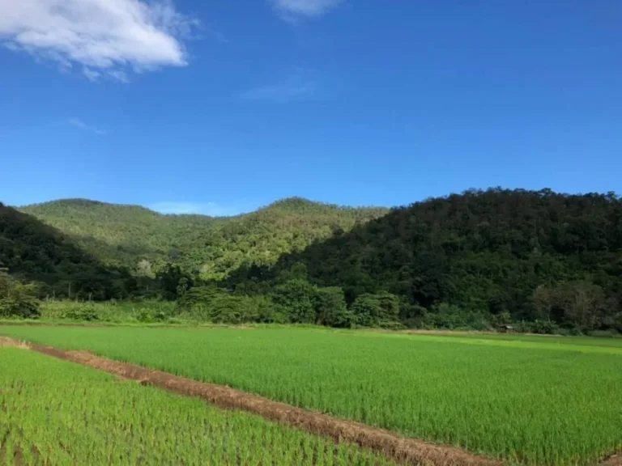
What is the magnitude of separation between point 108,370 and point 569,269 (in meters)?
55.8

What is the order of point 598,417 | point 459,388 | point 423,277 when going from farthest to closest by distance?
point 423,277 → point 459,388 → point 598,417

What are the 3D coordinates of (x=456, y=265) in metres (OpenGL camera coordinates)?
(18.66, -4.21, -61.84)

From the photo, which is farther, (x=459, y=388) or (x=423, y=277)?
(x=423, y=277)

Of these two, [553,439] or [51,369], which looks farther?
[51,369]

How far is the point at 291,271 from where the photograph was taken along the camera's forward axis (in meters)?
60.5

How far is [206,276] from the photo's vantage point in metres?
74.5

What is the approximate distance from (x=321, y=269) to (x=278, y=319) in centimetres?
2142

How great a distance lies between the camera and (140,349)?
57.4 ft

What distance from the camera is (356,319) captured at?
48.1 m

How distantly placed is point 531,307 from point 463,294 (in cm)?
868

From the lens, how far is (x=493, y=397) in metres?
9.09

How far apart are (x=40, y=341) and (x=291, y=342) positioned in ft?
36.3

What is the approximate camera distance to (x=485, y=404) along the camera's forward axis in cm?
832

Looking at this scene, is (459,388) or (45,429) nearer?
(45,429)

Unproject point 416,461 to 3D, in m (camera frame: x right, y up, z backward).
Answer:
(1.36, -2.94, -6.19)

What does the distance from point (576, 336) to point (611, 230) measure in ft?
95.3

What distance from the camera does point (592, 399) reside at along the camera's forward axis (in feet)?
30.5

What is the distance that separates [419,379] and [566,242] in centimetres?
5891

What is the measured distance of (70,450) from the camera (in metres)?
5.78

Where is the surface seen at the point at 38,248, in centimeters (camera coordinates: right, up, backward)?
(-3804, -220, -6725)

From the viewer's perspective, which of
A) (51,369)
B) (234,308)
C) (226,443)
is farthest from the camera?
(234,308)

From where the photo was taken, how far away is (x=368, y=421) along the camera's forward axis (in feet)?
25.0
